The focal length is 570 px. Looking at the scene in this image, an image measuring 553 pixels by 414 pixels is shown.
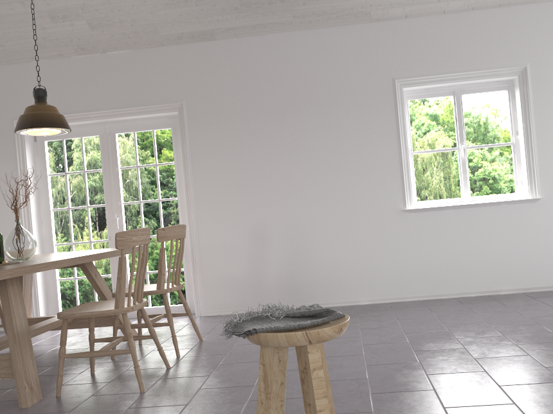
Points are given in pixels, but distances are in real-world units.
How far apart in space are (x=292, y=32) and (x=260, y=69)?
47 centimetres

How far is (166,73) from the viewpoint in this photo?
557cm

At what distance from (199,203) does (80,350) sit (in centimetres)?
176

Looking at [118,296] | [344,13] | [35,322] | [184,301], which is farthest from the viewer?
[344,13]

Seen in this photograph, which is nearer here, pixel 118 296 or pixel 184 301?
pixel 118 296

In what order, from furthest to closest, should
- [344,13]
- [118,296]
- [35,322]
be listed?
[344,13] → [35,322] → [118,296]

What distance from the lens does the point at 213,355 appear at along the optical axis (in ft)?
12.6

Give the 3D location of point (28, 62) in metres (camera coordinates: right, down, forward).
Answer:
(-2.45, -1.43, 5.73)

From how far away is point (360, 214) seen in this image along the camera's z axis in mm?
5355

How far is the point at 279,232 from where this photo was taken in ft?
17.8

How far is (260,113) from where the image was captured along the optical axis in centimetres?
547

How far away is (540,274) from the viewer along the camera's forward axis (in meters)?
5.17

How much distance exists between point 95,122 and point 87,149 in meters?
0.30

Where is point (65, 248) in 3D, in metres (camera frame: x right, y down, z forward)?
(-2.15, 0.42, 5.90)

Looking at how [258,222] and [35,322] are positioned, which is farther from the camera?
[258,222]

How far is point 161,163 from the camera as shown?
19.0 ft

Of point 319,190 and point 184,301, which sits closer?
point 184,301

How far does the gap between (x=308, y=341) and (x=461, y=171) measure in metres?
3.86

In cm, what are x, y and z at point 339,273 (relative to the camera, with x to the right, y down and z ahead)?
(59, 63, 537)

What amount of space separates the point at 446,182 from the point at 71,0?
384 centimetres

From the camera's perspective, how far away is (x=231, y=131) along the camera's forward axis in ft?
18.0

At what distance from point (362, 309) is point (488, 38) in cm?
275

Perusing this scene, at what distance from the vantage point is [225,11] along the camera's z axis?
5253 millimetres
